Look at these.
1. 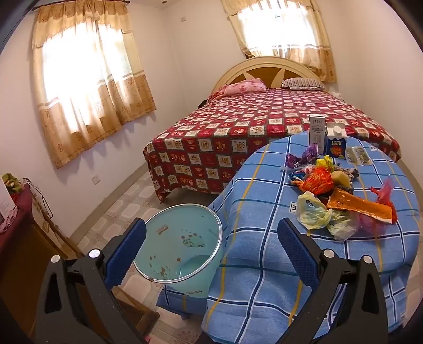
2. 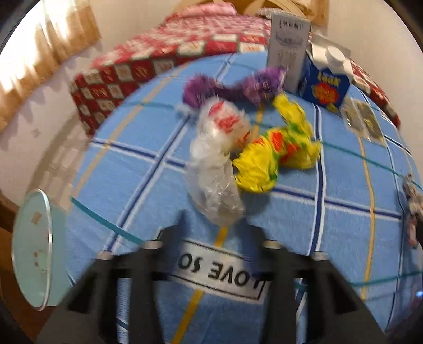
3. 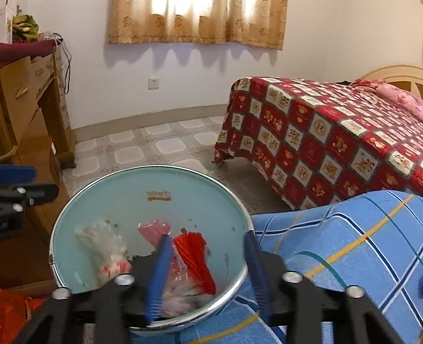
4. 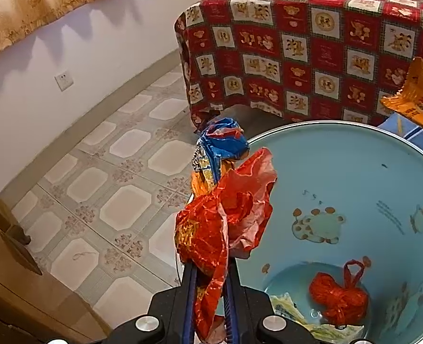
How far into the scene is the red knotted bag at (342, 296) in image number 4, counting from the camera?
0.311 metres

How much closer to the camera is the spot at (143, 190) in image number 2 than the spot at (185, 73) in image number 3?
1.483 metres

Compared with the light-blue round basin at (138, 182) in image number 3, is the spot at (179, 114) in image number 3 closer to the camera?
no

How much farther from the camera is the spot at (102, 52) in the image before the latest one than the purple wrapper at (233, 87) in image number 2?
1.031 metres

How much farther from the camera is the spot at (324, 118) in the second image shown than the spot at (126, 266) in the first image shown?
0.108 metres

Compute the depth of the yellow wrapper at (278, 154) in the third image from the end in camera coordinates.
0.126 metres

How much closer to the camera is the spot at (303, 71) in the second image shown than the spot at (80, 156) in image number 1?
1.054 metres

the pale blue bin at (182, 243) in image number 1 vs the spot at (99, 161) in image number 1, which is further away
the spot at (99, 161) in image number 1

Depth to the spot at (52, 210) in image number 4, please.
1.194 metres

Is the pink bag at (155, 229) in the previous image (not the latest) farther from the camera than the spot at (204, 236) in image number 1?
no

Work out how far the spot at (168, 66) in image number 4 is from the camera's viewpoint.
1.920 metres

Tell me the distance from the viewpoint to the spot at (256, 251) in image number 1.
0.263 metres

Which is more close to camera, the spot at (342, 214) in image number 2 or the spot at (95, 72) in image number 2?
the spot at (342, 214) in image number 2

